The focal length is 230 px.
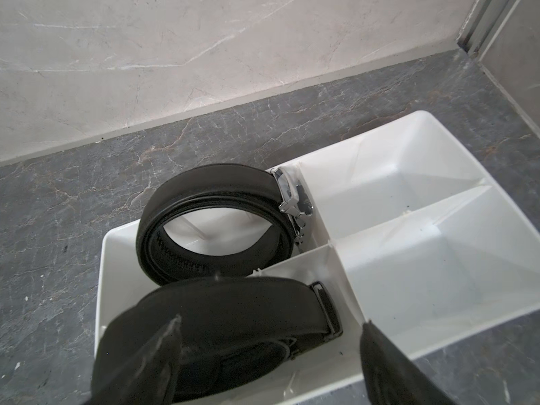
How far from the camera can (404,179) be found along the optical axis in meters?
0.265

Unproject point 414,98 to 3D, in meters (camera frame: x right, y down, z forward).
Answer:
(0.204, -0.136, 0.316)

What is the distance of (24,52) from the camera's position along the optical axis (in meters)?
0.307

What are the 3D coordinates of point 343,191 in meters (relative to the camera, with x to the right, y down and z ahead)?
(0.089, -0.012, 0.272)

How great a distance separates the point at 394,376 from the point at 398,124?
0.710 feet

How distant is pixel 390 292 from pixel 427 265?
0.047 m

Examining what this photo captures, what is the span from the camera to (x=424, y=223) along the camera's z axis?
8.50 inches

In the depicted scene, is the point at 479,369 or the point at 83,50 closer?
the point at 479,369

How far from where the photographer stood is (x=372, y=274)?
8.99 inches

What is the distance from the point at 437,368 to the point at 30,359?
1.347ft

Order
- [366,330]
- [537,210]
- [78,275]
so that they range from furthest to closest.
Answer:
[78,275], [537,210], [366,330]

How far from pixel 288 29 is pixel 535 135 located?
33.3cm

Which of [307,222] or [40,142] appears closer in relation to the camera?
[307,222]

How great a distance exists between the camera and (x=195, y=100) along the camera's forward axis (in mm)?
393

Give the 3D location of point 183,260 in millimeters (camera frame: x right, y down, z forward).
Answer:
(-85, 53, 227)

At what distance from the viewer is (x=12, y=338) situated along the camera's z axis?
0.884ft

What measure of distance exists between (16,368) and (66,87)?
34.1 centimetres

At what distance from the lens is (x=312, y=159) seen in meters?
0.215

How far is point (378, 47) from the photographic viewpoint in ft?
1.188

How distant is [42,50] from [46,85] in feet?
0.169

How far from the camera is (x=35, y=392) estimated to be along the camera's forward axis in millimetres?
240

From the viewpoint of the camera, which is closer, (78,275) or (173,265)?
(173,265)

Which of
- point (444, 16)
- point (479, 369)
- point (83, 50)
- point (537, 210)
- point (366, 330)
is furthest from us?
point (444, 16)
